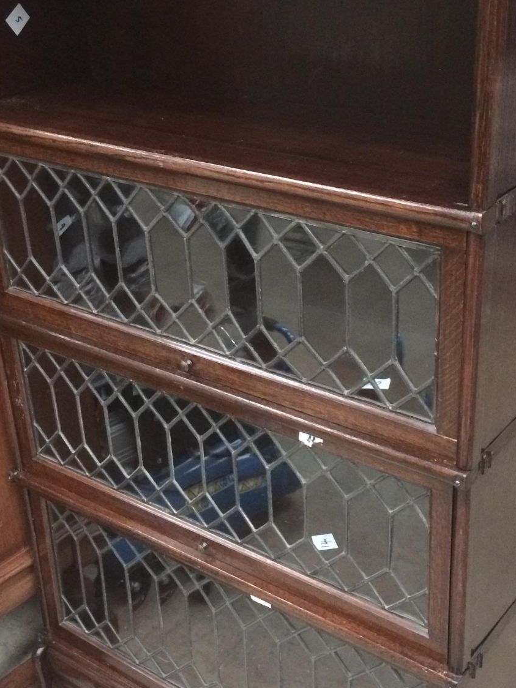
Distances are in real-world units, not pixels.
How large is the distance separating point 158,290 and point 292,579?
1.38 ft

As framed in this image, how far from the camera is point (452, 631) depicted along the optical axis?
46.7 inches

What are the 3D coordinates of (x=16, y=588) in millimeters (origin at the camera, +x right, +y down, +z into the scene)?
(-408, 415, 1732)

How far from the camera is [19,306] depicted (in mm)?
1492

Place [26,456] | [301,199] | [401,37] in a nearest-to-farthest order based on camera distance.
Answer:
[301,199] → [401,37] → [26,456]

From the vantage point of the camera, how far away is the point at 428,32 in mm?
1268

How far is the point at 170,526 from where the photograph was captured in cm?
148

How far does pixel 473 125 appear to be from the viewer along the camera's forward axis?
0.95 metres

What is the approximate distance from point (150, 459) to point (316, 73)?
23.6 inches

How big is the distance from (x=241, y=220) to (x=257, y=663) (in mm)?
711

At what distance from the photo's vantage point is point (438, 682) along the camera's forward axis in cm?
121

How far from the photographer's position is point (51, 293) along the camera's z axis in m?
1.45

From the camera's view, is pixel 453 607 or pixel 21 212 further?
pixel 21 212

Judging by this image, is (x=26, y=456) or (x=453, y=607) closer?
(x=453, y=607)

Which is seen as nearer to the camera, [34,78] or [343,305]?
[343,305]

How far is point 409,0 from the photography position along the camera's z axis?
127 cm

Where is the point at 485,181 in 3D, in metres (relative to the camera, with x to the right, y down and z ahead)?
(0.22, -0.16, 0.96)

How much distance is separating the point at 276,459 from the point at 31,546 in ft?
2.06

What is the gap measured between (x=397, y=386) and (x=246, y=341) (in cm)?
21

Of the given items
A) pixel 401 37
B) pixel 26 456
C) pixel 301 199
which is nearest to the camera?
pixel 301 199

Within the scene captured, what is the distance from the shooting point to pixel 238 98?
145 cm

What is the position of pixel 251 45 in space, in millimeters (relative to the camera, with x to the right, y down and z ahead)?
(-9, -426, 1439)

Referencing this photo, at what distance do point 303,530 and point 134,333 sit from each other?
0.34 m
